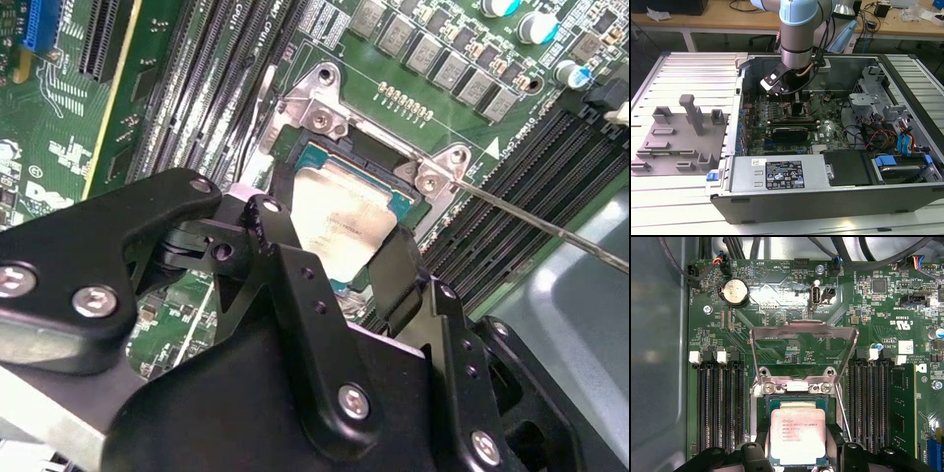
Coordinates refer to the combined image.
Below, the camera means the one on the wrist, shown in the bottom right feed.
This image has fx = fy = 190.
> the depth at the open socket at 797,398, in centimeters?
15.8 cm or so.
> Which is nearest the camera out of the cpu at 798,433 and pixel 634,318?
Pixel 634,318 is nearer.
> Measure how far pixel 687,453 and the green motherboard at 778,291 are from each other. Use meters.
Somewhere around 0.157 m.
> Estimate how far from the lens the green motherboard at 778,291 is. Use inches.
Somewhere near 6.6 in.
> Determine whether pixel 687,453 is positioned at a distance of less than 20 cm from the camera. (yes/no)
yes
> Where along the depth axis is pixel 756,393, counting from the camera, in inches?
I'd say 6.3 in.
